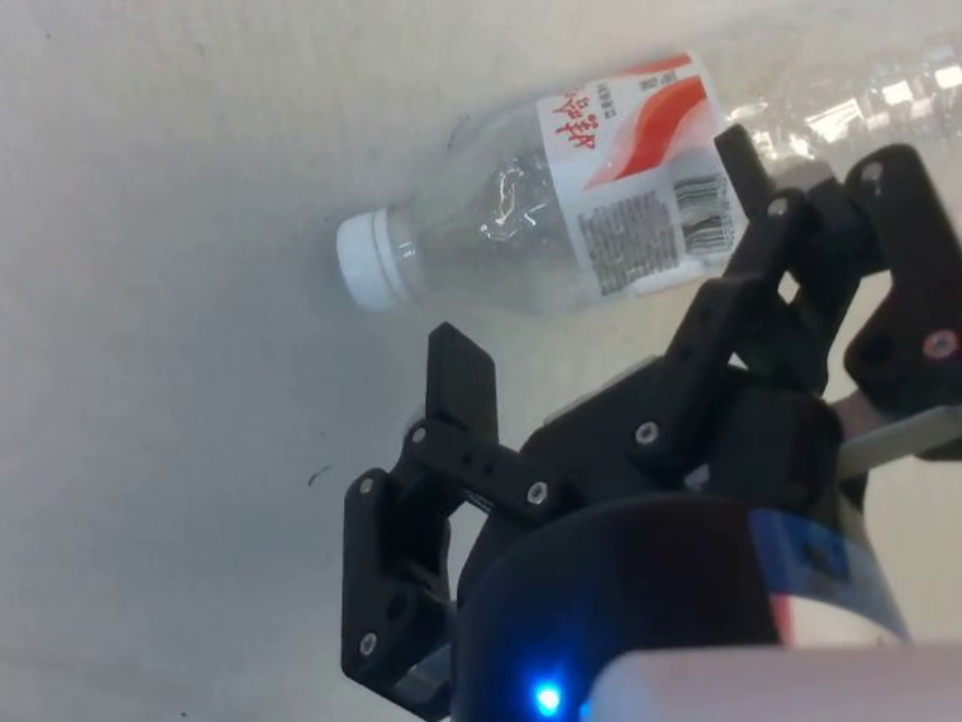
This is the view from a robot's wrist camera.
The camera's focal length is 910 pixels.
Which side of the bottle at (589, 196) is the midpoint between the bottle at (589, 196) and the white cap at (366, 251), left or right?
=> left
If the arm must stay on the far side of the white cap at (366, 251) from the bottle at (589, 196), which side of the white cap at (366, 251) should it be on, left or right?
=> left
